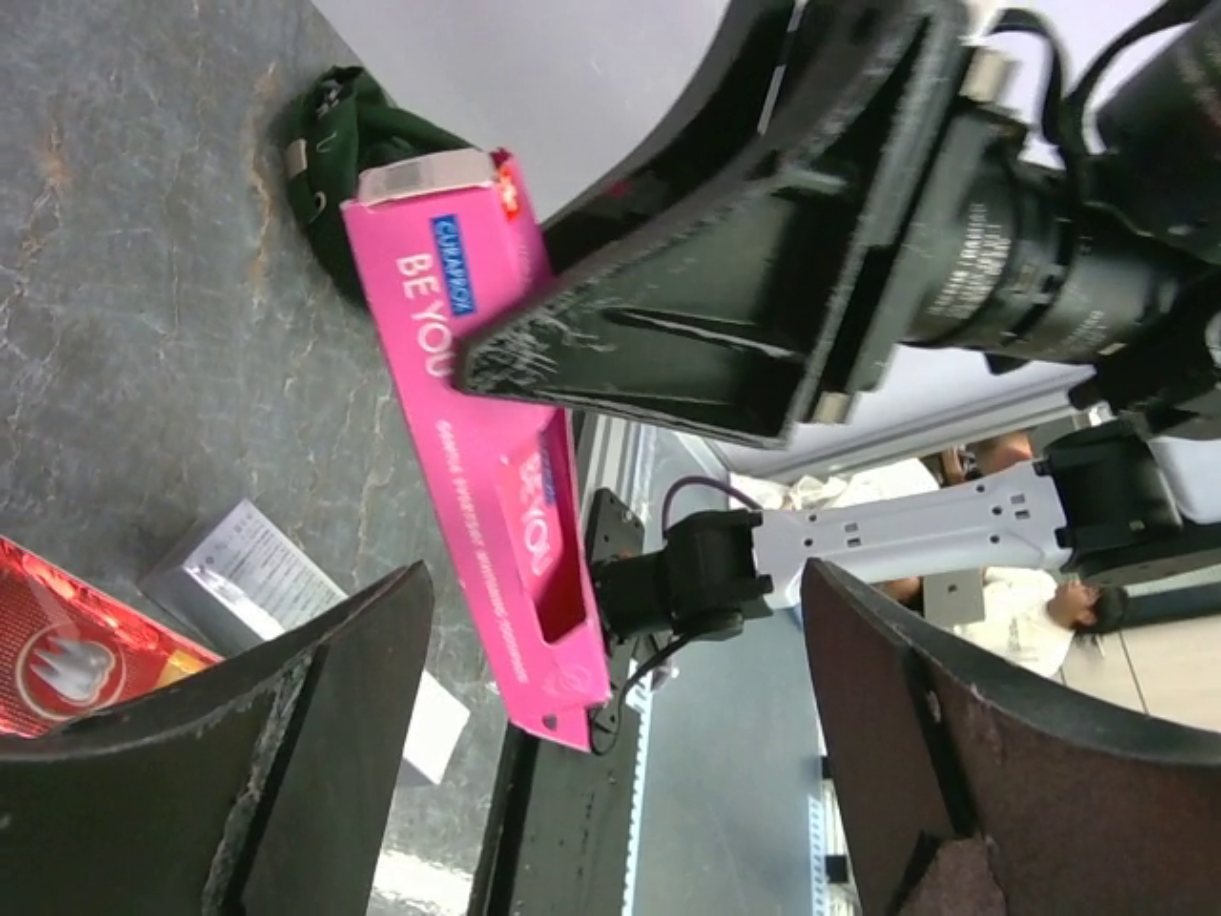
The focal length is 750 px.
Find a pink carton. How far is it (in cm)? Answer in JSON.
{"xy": [443, 229], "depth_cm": 14.9}
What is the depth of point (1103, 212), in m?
0.197
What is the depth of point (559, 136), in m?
0.619
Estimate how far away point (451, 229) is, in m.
0.150
